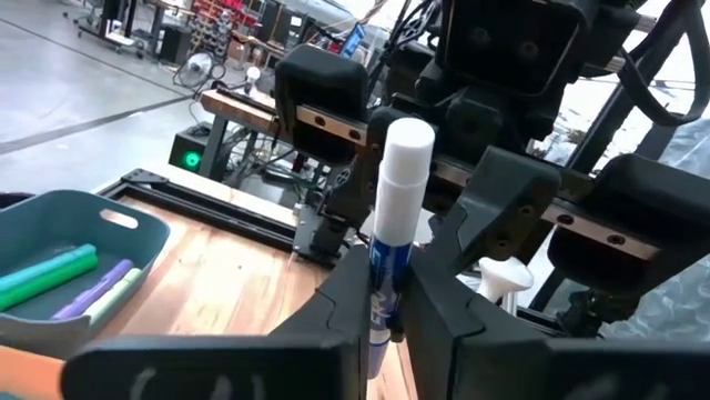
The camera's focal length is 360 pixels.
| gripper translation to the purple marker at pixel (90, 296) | 30.7 centimetres left, 17.5 centimetres down, 23.8 centimetres forward |
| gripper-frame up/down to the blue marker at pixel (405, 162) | 3.8 centimetres up |
